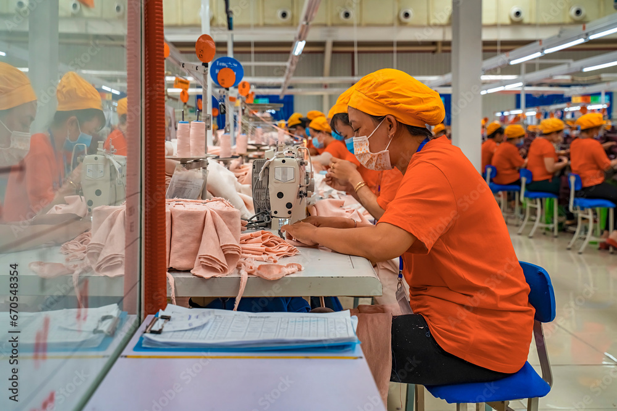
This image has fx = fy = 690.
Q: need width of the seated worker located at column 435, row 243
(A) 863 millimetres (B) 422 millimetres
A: B
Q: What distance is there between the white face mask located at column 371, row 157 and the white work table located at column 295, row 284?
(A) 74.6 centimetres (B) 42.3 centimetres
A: B
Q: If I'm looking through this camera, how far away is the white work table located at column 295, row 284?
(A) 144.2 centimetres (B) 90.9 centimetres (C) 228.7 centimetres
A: A
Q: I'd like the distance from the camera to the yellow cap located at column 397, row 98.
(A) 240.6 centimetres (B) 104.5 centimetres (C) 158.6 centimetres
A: C
